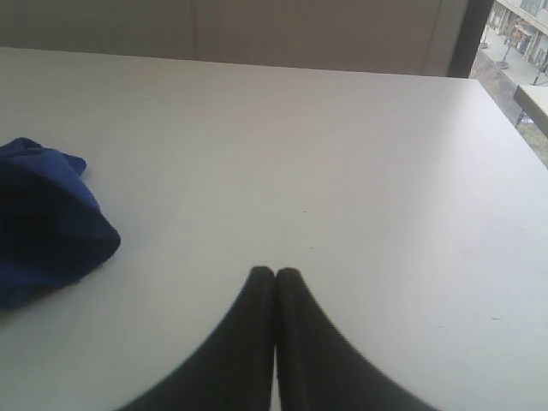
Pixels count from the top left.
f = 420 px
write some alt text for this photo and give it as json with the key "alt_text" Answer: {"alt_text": "a dark gripper over a pale table with a crumpled blue cloth on the left"}
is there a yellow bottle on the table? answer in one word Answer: no
If I'm looking through this camera, how far away is pixel 467,319? Answer: 305 mm.
Camera distance of the blue towel at 43,226? Answer: 320 mm.
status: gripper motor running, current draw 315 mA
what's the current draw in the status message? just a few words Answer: 315 mA
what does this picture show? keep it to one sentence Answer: a mostly bare white tabletop with a crumpled dark blue cloth at the left edge and the dark tips of a gripper poking in from the bottom.
